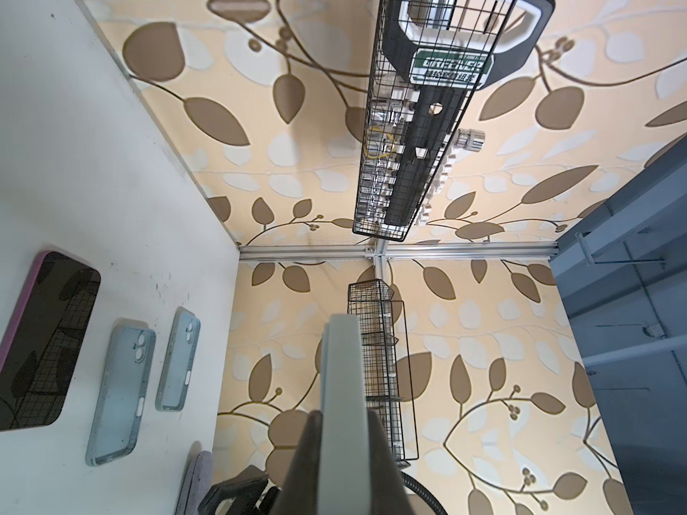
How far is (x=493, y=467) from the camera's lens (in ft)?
2.295

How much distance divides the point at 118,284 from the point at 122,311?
0.035 m

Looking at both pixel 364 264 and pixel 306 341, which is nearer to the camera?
pixel 306 341

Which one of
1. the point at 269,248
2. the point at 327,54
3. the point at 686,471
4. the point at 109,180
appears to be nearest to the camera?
the point at 109,180

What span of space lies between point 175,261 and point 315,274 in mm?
435

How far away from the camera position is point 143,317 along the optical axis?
1.442ft

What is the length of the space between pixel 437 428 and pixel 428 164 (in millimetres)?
624

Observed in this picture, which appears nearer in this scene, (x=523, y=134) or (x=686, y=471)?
(x=523, y=134)

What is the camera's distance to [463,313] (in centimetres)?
85.4

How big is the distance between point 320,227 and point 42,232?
0.576m

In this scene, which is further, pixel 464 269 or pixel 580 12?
pixel 464 269

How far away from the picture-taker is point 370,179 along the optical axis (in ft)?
1.312

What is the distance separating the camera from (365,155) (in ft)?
1.164

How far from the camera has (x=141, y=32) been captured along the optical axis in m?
0.395

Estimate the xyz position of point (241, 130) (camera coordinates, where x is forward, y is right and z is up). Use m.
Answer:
(0.536, -0.180, 0.211)

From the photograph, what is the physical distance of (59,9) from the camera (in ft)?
1.030

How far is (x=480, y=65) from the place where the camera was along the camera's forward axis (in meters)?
0.272

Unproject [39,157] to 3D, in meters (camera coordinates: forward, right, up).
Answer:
(0.290, -0.291, 0.090)

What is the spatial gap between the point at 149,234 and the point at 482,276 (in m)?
0.841

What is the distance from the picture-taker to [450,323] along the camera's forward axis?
84.1 cm

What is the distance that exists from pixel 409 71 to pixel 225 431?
79.9 centimetres

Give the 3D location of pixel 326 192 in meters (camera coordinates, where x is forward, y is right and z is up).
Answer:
(0.690, -0.038, 0.138)

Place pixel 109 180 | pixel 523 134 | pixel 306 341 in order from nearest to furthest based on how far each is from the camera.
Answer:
1. pixel 109 180
2. pixel 523 134
3. pixel 306 341
